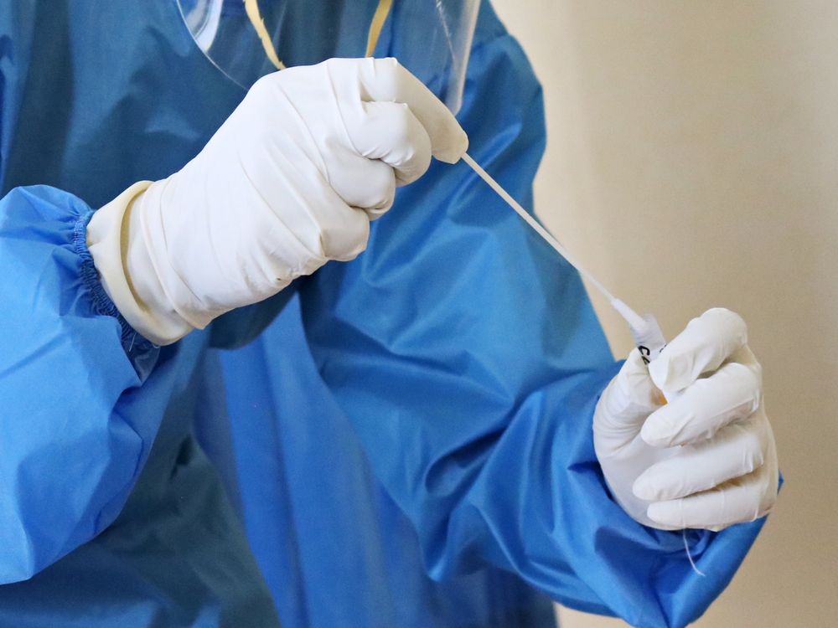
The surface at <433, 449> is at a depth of 30 inches.
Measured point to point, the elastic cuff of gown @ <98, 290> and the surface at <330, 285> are 8 inches apart.
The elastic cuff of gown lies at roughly 24 inches from the camera.
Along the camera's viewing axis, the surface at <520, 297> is 30 inches out.
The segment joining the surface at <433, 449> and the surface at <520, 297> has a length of 4 inches.
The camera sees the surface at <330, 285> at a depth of 31 inches.
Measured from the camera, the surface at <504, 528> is 29 inches away.
